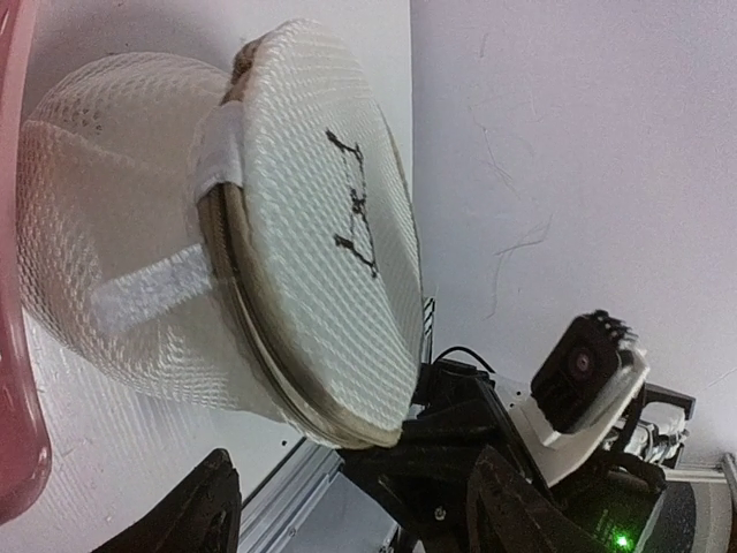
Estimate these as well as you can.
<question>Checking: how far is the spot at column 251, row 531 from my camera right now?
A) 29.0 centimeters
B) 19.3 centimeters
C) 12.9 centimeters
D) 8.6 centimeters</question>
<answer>A) 29.0 centimeters</answer>
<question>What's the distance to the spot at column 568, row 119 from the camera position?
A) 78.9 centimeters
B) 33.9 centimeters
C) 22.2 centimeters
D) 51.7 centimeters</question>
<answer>D) 51.7 centimeters</answer>
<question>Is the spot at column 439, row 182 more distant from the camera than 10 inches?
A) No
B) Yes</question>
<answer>B) Yes</answer>
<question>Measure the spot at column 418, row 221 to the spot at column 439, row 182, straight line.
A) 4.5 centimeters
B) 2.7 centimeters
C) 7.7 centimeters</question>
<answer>C) 7.7 centimeters</answer>
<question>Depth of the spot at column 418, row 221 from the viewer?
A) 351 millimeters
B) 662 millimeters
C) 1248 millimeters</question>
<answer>B) 662 millimeters</answer>
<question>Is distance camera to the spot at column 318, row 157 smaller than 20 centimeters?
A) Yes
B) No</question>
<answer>A) Yes</answer>
